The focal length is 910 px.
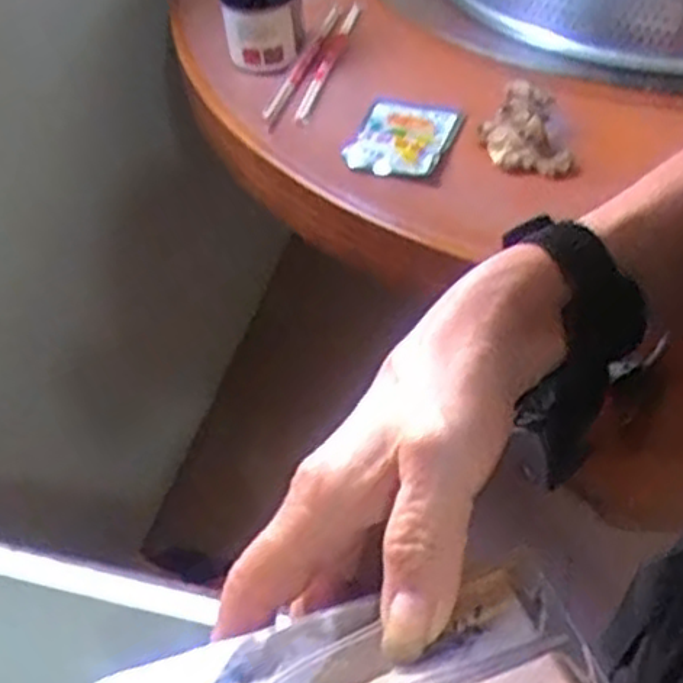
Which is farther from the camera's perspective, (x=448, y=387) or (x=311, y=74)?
(x=311, y=74)

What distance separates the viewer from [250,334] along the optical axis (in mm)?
1810

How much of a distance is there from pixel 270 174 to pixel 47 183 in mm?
365

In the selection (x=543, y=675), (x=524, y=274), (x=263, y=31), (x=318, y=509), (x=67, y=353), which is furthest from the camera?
(x=67, y=353)

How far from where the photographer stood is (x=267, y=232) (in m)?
1.773

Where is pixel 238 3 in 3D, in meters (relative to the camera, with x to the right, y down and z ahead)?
(-0.102, -0.336, 0.893)

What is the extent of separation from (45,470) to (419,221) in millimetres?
851

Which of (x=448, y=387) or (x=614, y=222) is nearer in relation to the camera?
(x=448, y=387)

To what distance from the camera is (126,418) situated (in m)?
1.519

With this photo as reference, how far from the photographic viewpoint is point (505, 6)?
0.991m

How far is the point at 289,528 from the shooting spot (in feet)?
0.957

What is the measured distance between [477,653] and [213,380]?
1473mm

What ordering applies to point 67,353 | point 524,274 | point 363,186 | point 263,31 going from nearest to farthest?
1. point 524,274
2. point 363,186
3. point 263,31
4. point 67,353

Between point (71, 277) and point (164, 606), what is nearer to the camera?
point (164, 606)

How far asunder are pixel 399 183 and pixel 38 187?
0.685m

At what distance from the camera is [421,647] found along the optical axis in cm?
26.8

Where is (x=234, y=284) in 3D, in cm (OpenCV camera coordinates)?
(-20.6, -10.9, 174.4)

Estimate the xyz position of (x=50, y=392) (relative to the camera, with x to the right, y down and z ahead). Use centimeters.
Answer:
(-43.8, 7.6, 136.8)

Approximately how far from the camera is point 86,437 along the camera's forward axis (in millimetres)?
1446

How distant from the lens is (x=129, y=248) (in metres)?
1.472

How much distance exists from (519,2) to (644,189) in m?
0.659

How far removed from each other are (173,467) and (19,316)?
0.470m

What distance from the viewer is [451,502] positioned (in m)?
0.273
